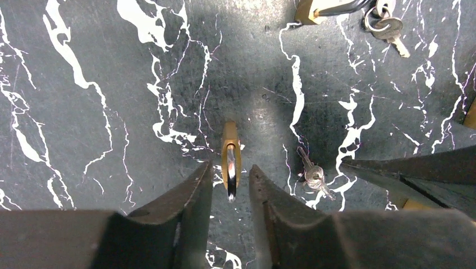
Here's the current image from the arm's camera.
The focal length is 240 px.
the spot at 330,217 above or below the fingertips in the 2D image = below
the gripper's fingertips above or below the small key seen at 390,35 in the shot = below
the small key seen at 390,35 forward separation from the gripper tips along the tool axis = 0.061 metres
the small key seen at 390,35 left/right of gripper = right
